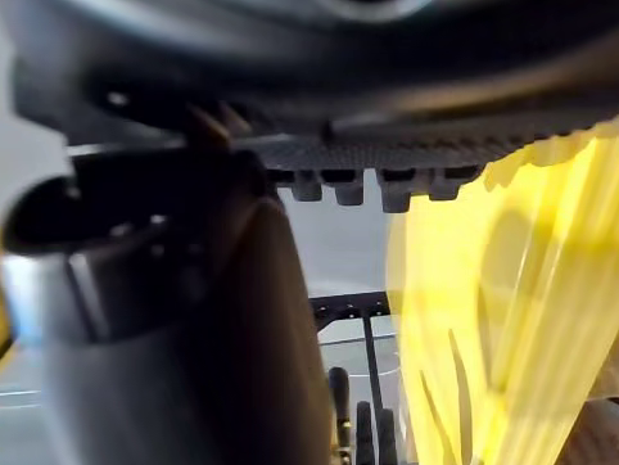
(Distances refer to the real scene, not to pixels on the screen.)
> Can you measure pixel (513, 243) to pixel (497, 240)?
Estimated: 1.5 centimeters.
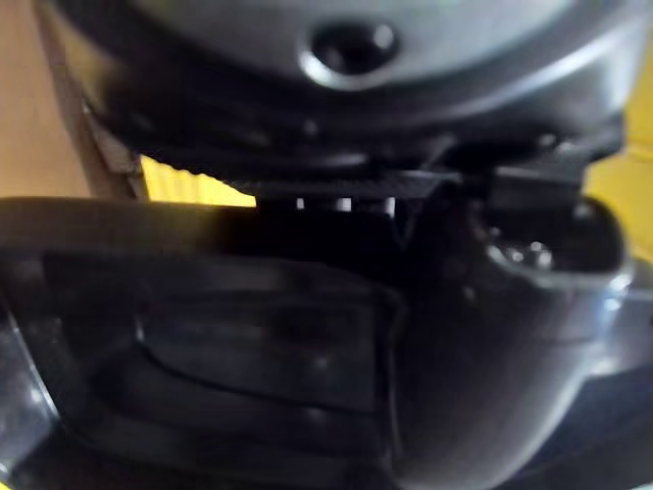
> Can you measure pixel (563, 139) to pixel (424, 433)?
Estimated: 6.4 centimeters.
